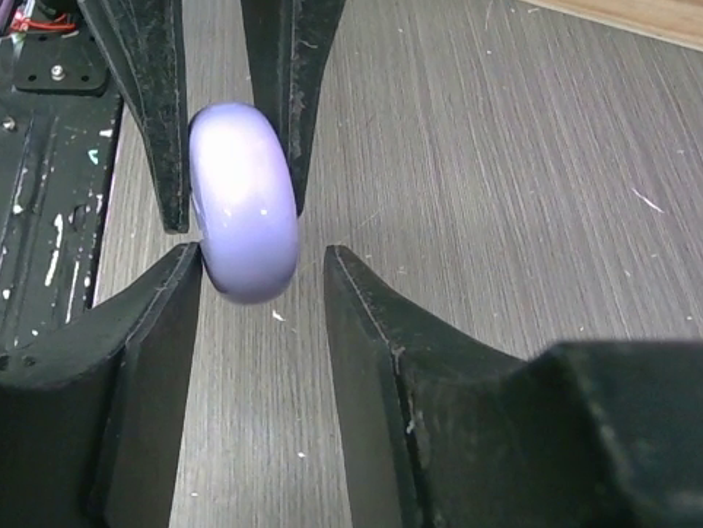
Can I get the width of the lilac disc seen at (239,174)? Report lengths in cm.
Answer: My estimate is 2.1 cm.
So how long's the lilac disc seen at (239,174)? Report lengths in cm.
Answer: I make the lilac disc seen at (239,174) about 4.5 cm.
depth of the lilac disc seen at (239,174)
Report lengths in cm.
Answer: That's 12.0 cm.
